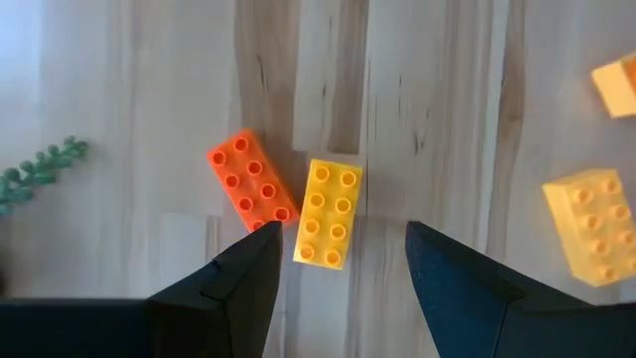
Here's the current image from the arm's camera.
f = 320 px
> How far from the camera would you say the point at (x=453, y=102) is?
around 20.8 cm
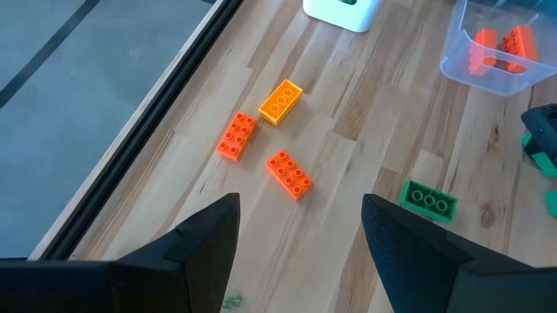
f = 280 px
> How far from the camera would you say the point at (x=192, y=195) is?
around 38.1 cm
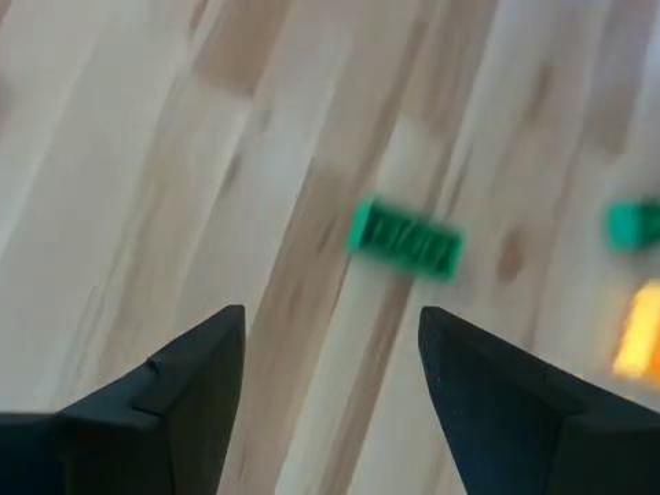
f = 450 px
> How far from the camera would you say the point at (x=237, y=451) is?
around 24.7 cm
